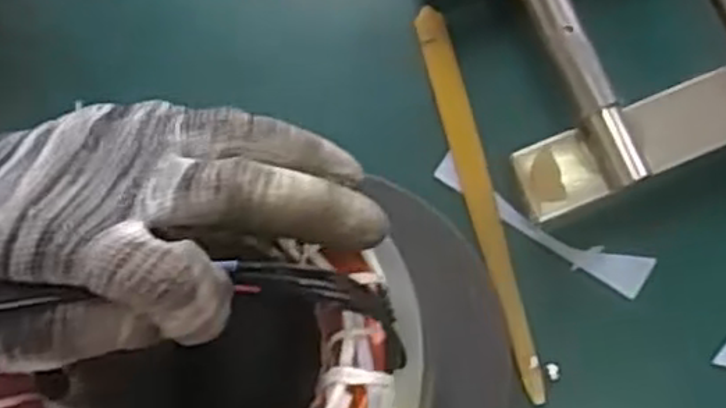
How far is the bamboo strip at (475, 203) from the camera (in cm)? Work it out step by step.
Edge pixels: (425, 7), (541, 405)
Actual span ≈ 21.6 cm
Apparent span = √((541 - 425)² + (405 - 7)²) = 415 px
Focal length ≈ 910 px
Depth = focal length × actual span / apparent span = 910 × 21.6 / 415 = 47.4 cm
